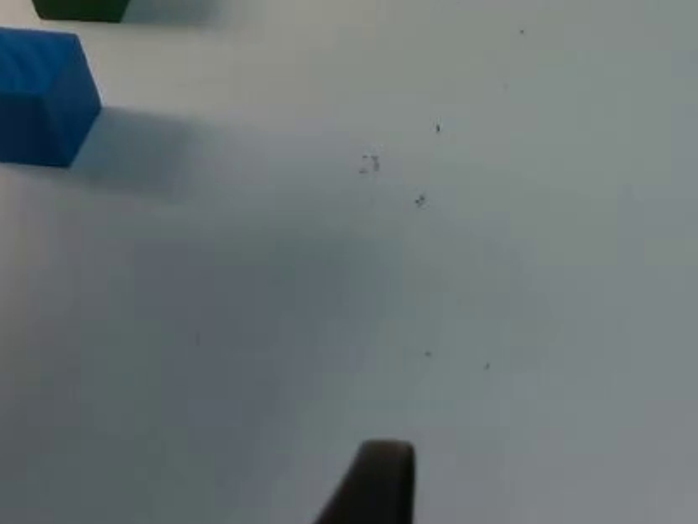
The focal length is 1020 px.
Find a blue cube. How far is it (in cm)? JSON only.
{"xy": [22, 89], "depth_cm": 50.2}
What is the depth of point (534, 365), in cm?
45.7
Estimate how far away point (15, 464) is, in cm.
42.7
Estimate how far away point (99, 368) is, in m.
0.457
